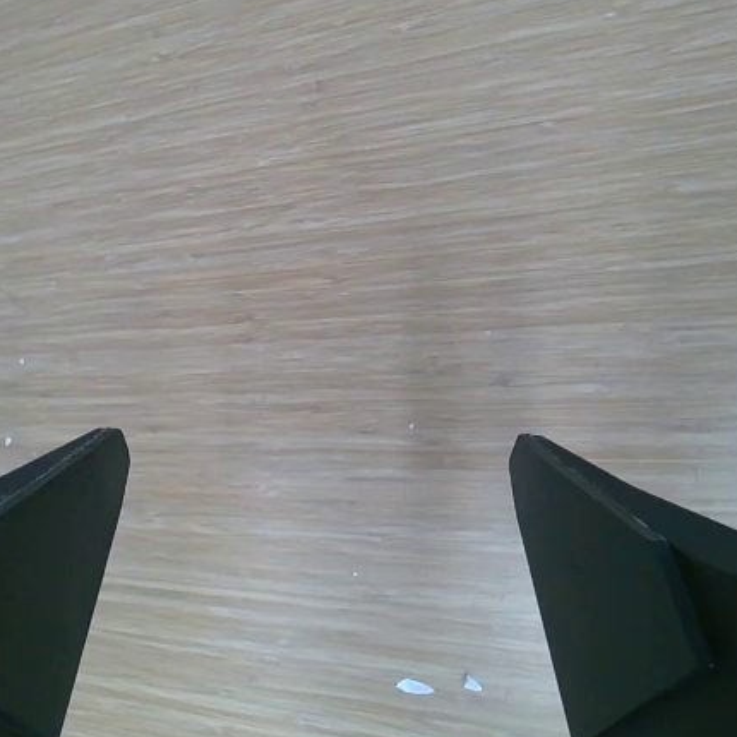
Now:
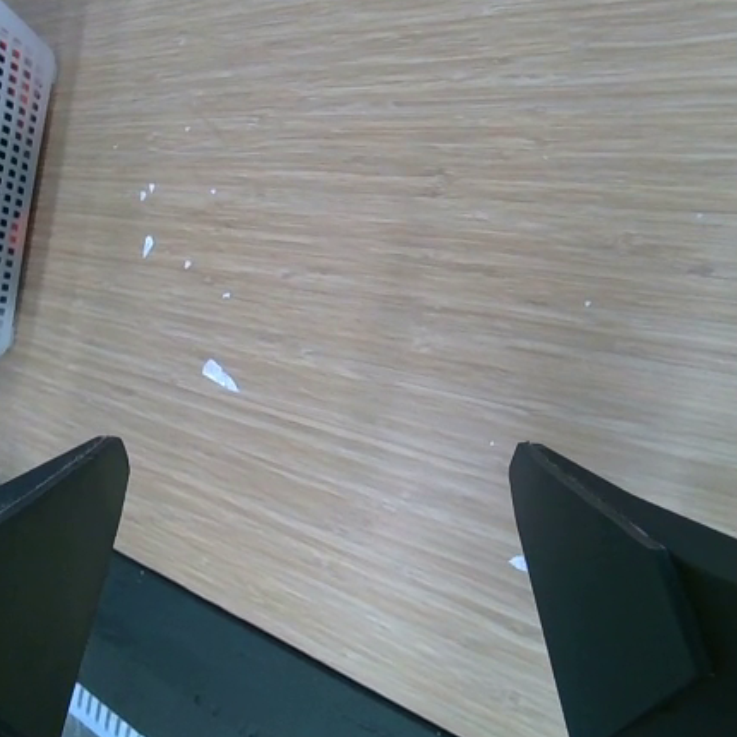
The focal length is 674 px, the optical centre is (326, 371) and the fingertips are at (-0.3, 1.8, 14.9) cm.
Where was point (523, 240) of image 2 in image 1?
[341, 374]
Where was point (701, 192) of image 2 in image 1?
[484, 312]
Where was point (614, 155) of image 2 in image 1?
[404, 285]
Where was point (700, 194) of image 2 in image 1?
[483, 313]
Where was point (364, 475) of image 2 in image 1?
[239, 630]
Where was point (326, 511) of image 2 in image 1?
[208, 675]
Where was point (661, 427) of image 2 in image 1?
[504, 531]
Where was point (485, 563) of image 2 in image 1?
[376, 693]
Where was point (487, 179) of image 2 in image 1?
[295, 319]
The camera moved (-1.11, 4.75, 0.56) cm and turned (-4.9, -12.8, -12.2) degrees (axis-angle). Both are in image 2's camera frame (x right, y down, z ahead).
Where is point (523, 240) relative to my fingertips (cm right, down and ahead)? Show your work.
Same point in image 1: (341, 374)
Lens distortion: small
Without the rotation = (341, 374) rotated by (4.9, 12.8, 12.2) degrees = (499, 335)
Disparity in y = 335 − 240 = 95 px
Pixels from centre = 335 − 371 = -36 px
Depth = (focal length × move down − pixels from centre × move ahead) / disparity = (674 × 4.75 − (-36) × 0.56) / 95 = (3201.5 − (-20.16)) / 95 = 3221.66 / 95 = 33.9 cm
Right of the camera = (x − centre x) × depth / focal length = (523 − 326) × 33.9 / 674 = 9.9 cm
Down from the camera = (y − centre y) × depth / focal length = (240 − 371) × 33.9 / 674 = -6.6 cm
From the fingertips = (right, down, depth) − fingertips = (9.9, -6.6, 33.9) − (-0.3, 1.8, 14.9) = (10.2, -8.4, 19.0) cm
Is that point where the fingertips would close? no
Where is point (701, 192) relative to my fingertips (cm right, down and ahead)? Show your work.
Same point in image 1: (484, 312)
Lens distortion: small
Without the rotation = (484, 312) rotated by (4.9, 12.8, 12.2) degrees = (673, 301)
Disparity in y = 301 − 192 = 109 px
Pixels from centre = 301 − 371 = -70 px
Depth = (focal length × move down − pixels from centre × move ahead) / disparity = (674 × 4.75 − (-70) × 0.56) / 109 = (3201.5 − (-39.2)) / 109 = 3240.7 / 109 = 29.7 cm
Right of the camera ≈ 16.8 cm
Down from the camera ≈ -8.0 cm
From the fingertips = (right, down, depth) − fingertips = (16.8, -8.0, 29.7) − (-0.3, 1.8, 14.9) = (17.1, -9.8, 14.8) cm
Is that point where the fingertips would close? no
